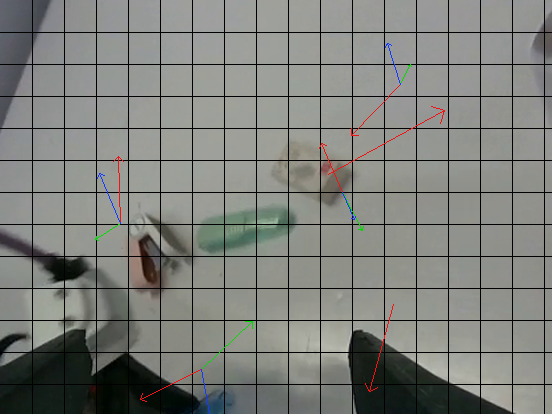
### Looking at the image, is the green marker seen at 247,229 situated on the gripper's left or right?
right

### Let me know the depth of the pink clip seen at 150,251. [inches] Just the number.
17.6

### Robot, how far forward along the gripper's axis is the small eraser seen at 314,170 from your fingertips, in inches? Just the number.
8.6

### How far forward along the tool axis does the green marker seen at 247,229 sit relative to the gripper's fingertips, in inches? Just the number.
8.2

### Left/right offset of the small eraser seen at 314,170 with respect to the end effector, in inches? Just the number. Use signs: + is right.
2.3

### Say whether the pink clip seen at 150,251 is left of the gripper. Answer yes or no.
yes

